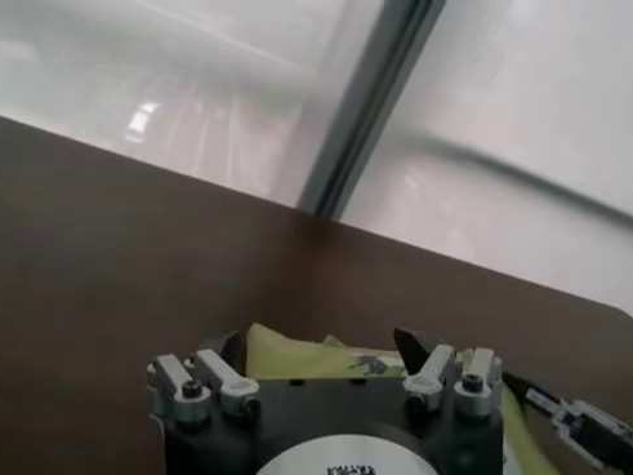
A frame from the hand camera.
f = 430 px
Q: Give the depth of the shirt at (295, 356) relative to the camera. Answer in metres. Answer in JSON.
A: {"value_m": 0.376}
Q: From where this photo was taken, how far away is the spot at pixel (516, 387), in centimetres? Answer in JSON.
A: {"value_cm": 45.0}
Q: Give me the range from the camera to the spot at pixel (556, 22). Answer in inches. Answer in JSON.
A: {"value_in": 28.9}
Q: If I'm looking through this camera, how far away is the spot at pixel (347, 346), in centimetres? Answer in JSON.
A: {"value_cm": 43.9}
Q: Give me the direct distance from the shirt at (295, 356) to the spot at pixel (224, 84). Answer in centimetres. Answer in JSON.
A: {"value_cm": 51.1}
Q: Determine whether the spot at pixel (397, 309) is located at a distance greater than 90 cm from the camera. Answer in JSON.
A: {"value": false}
